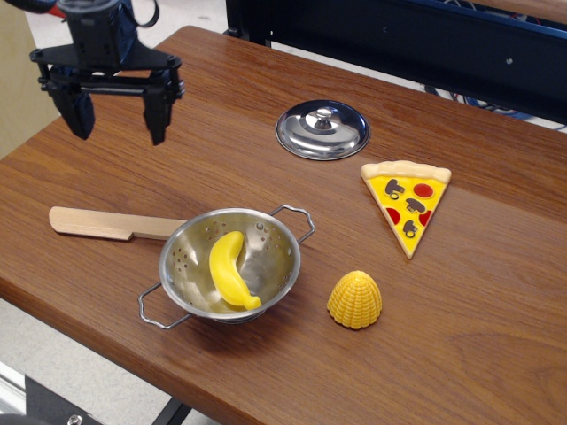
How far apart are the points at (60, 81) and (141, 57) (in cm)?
5.8
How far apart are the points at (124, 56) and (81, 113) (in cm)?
6.5
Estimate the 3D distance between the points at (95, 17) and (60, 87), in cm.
7.0
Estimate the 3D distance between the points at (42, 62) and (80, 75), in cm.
2.5
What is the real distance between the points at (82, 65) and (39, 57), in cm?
3.1
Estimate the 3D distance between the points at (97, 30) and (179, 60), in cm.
5.5
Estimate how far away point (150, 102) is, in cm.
37.1
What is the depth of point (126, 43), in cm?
35.7
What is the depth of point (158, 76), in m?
0.369
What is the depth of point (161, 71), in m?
0.359
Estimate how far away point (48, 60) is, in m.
0.359
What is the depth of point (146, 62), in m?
0.361
